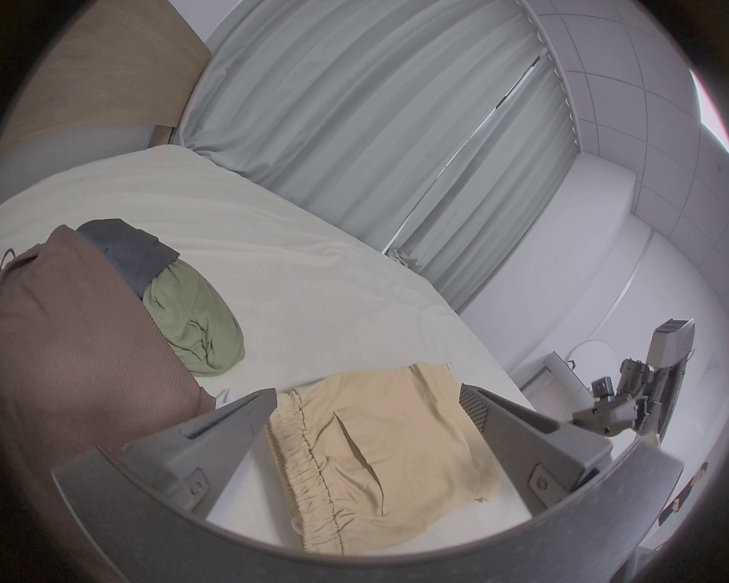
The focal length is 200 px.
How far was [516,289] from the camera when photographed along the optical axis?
5.737ft

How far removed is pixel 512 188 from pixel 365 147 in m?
1.35

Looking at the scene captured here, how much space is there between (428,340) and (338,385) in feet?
1.47

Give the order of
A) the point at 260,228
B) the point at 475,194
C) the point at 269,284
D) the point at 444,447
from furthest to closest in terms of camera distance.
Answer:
1. the point at 475,194
2. the point at 260,228
3. the point at 269,284
4. the point at 444,447

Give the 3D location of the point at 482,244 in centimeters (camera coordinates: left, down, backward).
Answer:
(-107.6, -43.2, -160.0)

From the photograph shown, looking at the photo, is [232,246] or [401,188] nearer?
[232,246]

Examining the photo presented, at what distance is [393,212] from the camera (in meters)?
1.23

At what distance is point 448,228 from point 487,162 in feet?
1.92

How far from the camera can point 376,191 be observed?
1.10 m

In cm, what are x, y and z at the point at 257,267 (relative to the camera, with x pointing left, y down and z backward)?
(20.4, -4.7, -34.7)

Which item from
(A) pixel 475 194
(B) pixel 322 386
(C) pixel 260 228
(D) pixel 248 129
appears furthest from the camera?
(A) pixel 475 194

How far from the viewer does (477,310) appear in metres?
1.98

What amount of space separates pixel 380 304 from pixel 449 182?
1121mm

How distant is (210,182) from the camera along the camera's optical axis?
0.50 metres

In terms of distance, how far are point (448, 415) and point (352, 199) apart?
1132mm

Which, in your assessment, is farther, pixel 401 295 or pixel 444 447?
pixel 401 295

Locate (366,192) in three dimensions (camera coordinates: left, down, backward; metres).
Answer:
(-0.015, -0.594, -1.095)

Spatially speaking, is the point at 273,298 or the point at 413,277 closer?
the point at 273,298

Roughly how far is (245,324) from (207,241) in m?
0.20

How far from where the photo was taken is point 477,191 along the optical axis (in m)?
1.26

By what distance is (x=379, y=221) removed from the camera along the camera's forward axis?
124.7cm

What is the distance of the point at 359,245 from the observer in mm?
1123

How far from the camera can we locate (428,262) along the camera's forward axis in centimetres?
158.6
